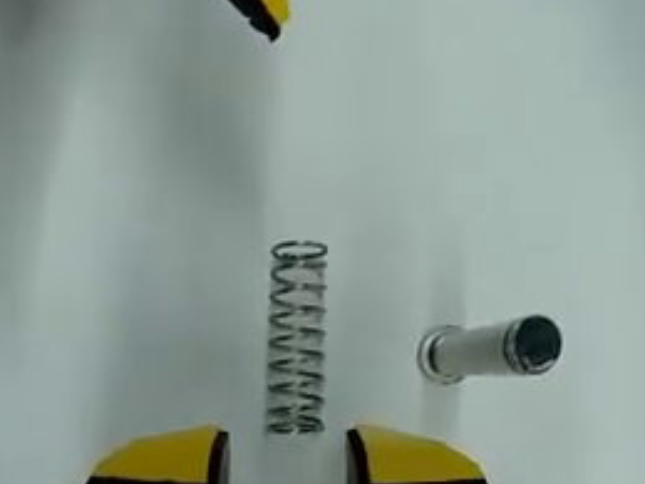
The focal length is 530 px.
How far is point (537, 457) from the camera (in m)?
0.127
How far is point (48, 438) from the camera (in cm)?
13.3
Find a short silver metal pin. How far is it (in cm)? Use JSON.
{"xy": [494, 348], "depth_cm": 9.2}
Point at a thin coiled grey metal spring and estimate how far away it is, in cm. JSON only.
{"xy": [298, 333], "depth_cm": 14.1}
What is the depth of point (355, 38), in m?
0.172
